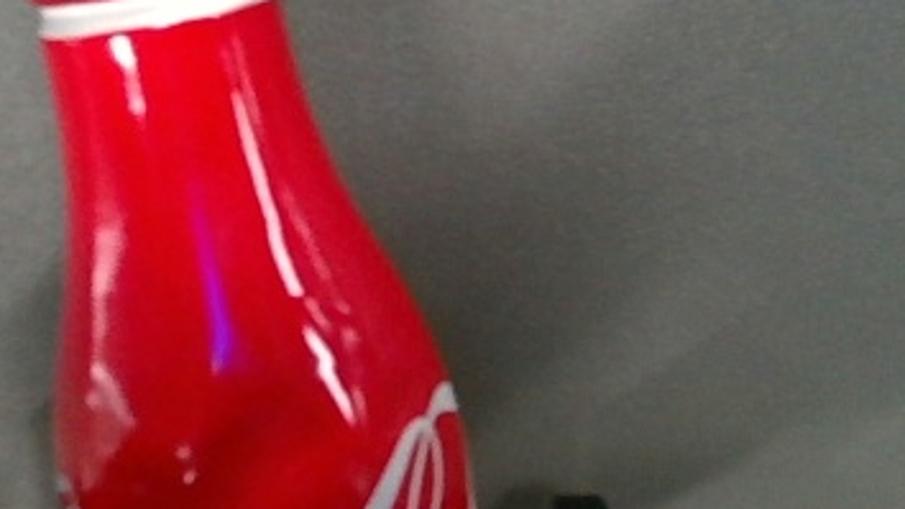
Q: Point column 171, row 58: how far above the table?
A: It's 1.3 in up.
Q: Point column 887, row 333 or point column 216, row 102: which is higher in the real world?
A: Point column 216, row 102 is higher.
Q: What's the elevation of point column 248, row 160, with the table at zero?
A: It's 1.3 in up.
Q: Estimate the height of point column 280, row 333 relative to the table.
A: Its height is 1.5 in.
